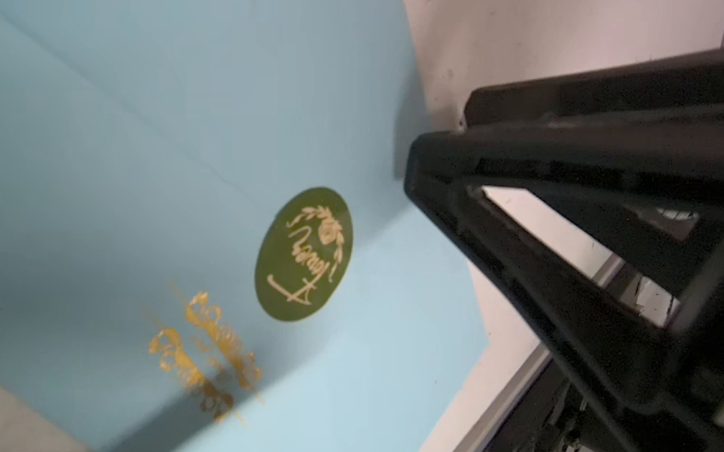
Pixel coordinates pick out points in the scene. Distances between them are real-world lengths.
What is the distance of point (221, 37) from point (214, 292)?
4.3 cm

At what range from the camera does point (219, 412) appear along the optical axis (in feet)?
0.327

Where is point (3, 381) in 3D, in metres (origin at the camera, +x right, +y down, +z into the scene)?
(-0.052, 0.022, 0.063)

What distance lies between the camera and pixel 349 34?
0.097m

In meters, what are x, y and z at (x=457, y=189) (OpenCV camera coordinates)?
(0.020, -0.008, 0.116)

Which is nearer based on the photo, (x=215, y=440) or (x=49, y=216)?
(x=49, y=216)

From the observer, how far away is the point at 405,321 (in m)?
0.152

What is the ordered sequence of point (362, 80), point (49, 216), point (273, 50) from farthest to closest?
point (362, 80) > point (273, 50) > point (49, 216)

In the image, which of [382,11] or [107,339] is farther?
[382,11]

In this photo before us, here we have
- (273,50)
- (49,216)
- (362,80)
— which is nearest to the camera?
(49,216)

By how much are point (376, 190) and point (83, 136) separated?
73mm

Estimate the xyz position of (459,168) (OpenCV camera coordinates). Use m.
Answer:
(0.021, -0.012, 0.114)

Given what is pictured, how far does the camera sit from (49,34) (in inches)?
2.18

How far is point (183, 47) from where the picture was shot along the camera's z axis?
7.0 centimetres

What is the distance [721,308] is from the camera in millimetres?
89

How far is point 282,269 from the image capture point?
103 millimetres

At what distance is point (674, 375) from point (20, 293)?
4.20 inches

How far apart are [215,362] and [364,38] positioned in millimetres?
69

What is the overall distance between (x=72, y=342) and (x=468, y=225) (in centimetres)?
8.5

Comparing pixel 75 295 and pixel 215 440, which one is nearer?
pixel 75 295

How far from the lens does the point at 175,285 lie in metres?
0.082

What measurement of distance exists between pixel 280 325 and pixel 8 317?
0.186 ft

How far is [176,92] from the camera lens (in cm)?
7.1
